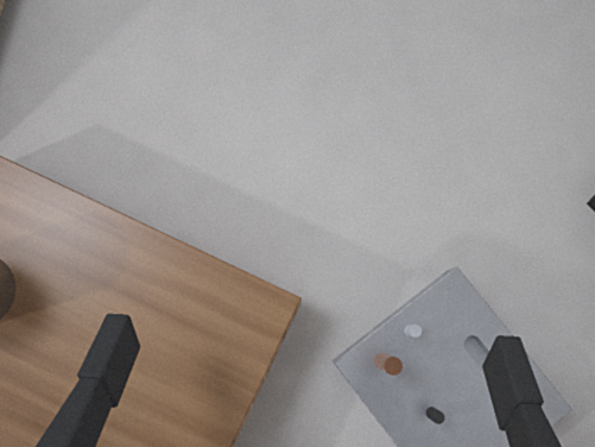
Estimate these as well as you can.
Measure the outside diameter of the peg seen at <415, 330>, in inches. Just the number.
0.2
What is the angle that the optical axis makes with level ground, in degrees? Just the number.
77
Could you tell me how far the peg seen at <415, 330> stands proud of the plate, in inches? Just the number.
0.3
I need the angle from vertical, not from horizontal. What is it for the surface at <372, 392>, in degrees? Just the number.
90
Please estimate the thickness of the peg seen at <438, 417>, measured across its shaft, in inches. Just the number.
0.2
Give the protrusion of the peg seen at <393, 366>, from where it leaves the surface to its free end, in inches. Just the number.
0.9
